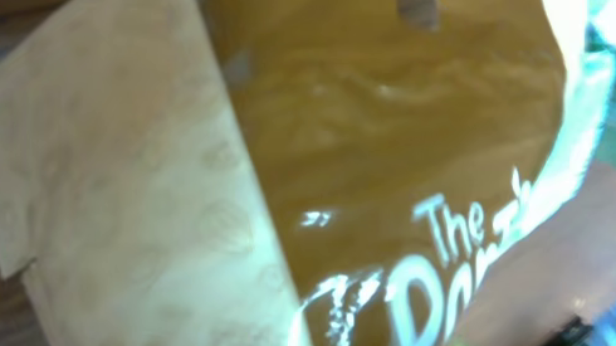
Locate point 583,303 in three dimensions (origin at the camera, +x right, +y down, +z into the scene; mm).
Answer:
(320, 151, 458)

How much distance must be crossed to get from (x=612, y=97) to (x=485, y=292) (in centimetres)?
16.0

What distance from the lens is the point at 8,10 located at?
8.8 centimetres

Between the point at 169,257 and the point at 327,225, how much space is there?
2.3 cm

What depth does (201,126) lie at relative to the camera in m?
0.061

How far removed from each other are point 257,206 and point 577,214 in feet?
1.116

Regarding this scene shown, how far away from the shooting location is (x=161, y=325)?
0.059 meters

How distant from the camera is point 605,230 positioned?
0.372m

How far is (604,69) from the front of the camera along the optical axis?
169mm

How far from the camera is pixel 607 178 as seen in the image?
0.311 metres

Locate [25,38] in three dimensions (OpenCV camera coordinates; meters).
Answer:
(-0.062, -0.030, 0.092)

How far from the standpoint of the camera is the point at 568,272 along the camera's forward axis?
1.225 ft

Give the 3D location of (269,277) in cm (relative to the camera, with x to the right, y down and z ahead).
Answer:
(-0.5, 1.4, 5.8)

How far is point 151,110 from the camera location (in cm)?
6.2

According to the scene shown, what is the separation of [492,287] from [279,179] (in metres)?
0.283

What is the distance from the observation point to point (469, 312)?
0.967 feet

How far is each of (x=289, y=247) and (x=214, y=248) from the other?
1.0 centimetres
